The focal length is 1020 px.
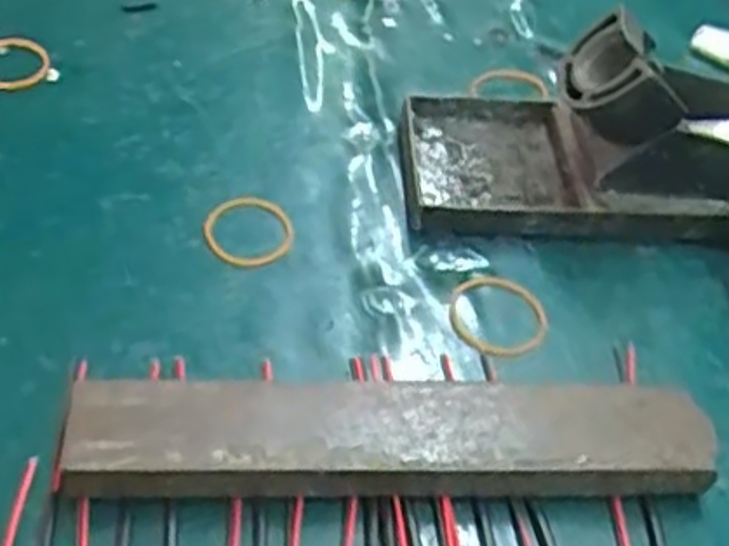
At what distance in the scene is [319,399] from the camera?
328mm

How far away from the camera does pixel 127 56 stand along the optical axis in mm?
449

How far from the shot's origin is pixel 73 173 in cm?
40.5

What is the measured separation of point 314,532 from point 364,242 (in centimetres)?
12.1

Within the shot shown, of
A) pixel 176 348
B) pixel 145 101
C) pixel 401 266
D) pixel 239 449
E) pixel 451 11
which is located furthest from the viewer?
pixel 451 11

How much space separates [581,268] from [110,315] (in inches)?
7.06

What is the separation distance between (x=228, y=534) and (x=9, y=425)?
3.20 inches

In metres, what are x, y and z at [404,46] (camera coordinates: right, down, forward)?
(0.019, -0.106, 0.479)

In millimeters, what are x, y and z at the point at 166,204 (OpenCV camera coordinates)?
(-78, -27, 400)

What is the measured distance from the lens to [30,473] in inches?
12.44

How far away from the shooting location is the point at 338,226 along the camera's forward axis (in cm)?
39.9

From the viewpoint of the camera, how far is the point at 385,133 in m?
0.438

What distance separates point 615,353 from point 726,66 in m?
0.191

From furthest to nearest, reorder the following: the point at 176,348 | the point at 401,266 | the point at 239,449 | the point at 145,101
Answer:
the point at 145,101 → the point at 401,266 → the point at 176,348 → the point at 239,449

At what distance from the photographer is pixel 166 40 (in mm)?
462

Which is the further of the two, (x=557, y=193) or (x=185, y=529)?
(x=557, y=193)

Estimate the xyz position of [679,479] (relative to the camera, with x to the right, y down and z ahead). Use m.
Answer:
(0.097, 0.063, 0.324)

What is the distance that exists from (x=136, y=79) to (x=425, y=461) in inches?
8.79

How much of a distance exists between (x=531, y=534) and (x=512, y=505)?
10mm

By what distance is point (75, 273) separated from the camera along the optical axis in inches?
14.49

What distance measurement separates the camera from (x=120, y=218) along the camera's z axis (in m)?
0.393

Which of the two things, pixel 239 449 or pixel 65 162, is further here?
pixel 65 162

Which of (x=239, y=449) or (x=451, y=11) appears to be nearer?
(x=239, y=449)
